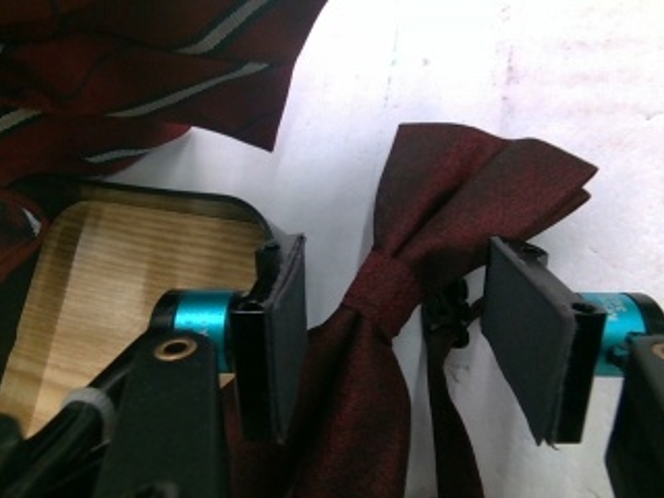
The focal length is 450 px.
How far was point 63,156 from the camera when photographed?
14.0 cm

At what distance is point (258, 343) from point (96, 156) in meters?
0.113

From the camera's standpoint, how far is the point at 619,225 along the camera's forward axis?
4.94 inches

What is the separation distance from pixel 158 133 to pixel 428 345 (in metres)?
0.113

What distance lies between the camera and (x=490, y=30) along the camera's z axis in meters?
0.146

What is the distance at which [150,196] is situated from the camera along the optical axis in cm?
13.8

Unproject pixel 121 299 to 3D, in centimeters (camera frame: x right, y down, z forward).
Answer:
(-6.9, 1.7, 15.1)

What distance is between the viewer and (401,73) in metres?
0.151

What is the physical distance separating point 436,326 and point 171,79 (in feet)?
0.301

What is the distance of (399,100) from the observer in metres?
0.150

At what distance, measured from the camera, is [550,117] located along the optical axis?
0.136 meters

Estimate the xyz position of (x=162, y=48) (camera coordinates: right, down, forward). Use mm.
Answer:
(-36, -42, 97)

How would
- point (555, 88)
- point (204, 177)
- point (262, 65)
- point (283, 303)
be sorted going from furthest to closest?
point (204, 177), point (555, 88), point (262, 65), point (283, 303)

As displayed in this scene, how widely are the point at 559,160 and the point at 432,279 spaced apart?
4.7 centimetres

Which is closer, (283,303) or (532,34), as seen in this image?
(283,303)

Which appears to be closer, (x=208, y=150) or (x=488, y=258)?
(x=488, y=258)

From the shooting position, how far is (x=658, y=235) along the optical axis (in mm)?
122
